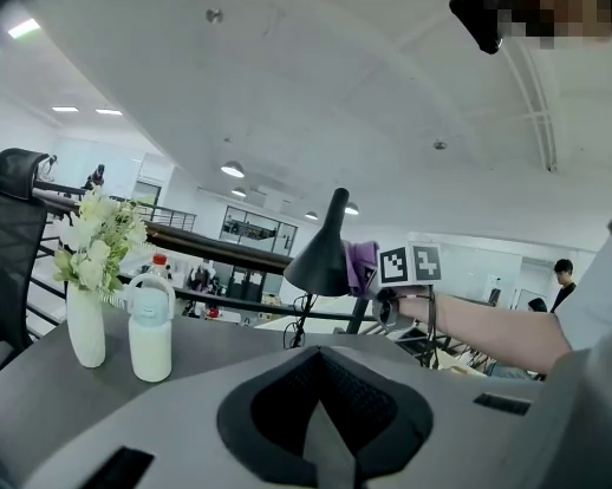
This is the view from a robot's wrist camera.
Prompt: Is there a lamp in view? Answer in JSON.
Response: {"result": true}

